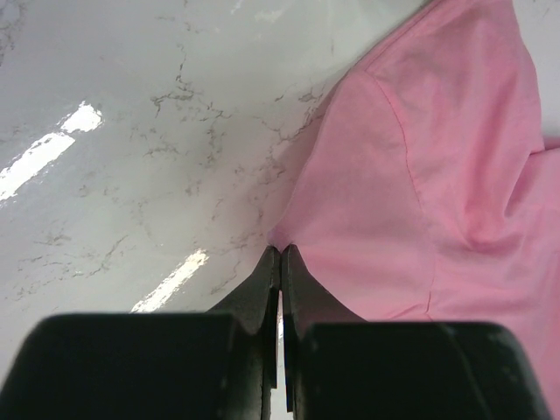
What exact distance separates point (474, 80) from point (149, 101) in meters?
0.243

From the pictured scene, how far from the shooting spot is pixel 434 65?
25.8 centimetres

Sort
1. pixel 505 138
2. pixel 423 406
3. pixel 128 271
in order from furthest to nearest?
1. pixel 505 138
2. pixel 128 271
3. pixel 423 406

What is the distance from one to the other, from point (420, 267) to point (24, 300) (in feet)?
0.891

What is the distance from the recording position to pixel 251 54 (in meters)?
0.215

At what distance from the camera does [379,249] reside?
25.2cm

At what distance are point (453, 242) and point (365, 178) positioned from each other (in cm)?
11.9

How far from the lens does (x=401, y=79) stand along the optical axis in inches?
9.89

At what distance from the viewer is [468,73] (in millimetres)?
265

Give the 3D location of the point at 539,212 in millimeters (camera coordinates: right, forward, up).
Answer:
(255, 340, -1)

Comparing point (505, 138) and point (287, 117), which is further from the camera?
point (505, 138)

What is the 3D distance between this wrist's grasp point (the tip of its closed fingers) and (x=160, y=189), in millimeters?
97

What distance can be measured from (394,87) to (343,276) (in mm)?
142

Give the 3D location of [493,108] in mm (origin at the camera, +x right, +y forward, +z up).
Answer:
(171, 280, 85)

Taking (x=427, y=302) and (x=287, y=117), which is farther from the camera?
(x=427, y=302)

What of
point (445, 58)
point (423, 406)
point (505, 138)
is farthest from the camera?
point (505, 138)

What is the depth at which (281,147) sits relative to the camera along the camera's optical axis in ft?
0.768

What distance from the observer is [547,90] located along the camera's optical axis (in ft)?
1.161

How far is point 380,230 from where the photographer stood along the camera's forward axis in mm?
254

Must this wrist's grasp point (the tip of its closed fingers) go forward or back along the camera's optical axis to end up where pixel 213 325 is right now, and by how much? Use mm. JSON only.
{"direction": "back", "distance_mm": 116}

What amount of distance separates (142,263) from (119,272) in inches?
0.53

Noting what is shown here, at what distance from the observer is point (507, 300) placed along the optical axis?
1.166 feet

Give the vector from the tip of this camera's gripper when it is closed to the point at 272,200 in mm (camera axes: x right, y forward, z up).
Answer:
(-7, 89, 26)

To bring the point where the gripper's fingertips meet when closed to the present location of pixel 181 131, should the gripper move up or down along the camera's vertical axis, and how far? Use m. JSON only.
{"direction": "up", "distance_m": 0.066}

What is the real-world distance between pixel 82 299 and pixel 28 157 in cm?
8.3

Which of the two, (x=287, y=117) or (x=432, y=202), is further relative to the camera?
(x=432, y=202)

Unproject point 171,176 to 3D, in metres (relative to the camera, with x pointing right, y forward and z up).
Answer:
(-0.068, 0.206, 0.021)
